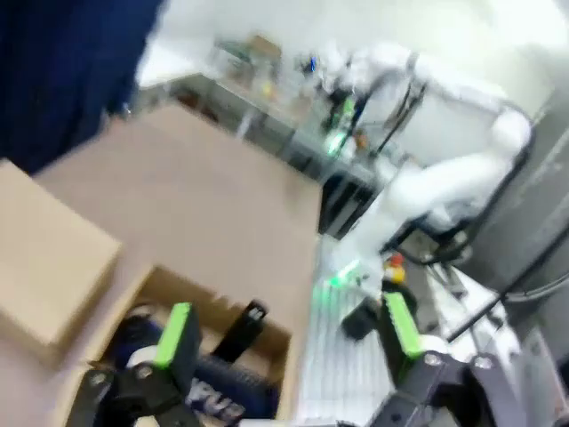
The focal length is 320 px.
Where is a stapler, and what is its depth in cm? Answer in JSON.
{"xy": [242, 328], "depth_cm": 39.1}
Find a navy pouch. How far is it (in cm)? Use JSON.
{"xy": [223, 391], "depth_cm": 33.6}
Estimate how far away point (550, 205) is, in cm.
237.5
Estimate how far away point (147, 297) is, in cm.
44.9
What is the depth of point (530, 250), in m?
2.488
